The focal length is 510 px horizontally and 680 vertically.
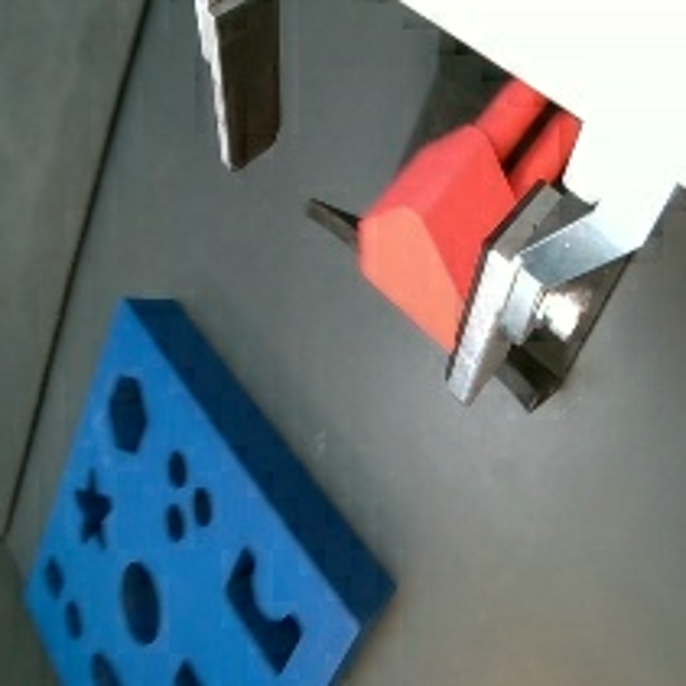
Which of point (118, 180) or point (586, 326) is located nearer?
point (586, 326)

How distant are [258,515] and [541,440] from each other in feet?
0.509

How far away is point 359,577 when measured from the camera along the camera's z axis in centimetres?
28.7

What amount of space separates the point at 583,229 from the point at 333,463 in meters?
0.244

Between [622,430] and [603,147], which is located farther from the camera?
[622,430]

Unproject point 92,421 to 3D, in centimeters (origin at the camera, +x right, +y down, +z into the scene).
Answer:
(-18.4, 4.3, 36.3)

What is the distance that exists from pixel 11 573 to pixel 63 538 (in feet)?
0.585

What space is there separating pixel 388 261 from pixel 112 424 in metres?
0.243

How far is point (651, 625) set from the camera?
0.239 m

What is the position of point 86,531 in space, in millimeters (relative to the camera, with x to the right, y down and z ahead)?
(-196, 108, 375)

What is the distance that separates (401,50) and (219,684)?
30.4 cm

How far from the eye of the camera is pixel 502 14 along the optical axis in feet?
0.248

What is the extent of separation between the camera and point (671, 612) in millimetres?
236

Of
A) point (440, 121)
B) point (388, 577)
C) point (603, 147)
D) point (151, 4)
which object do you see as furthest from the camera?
point (151, 4)

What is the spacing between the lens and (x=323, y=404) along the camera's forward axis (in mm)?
325

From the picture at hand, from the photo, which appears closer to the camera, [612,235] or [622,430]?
[612,235]

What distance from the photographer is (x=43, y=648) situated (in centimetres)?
46.7

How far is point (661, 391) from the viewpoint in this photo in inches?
9.32

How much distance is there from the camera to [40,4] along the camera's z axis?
374 mm

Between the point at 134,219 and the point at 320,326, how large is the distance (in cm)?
19.2

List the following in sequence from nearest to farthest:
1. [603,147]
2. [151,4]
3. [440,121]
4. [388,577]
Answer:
[603,147], [440,121], [388,577], [151,4]

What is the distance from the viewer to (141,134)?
1.334ft

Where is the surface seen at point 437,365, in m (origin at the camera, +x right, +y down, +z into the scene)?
(0.052, 0.010, 0.288)
